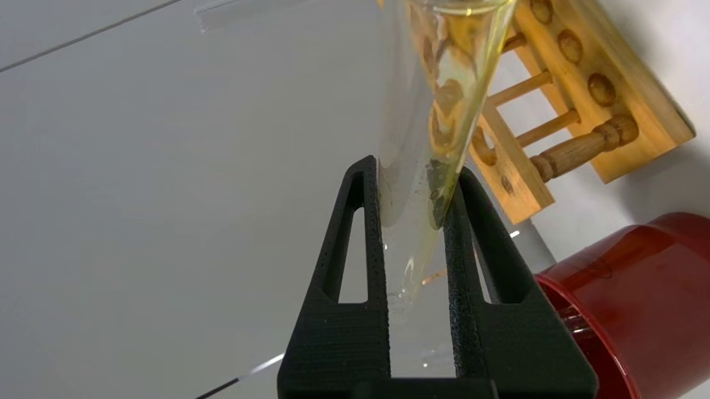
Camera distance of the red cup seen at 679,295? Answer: Around 7.4 inches.
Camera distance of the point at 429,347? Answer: Around 15.5 inches.
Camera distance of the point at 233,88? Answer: Around 18.0 inches.
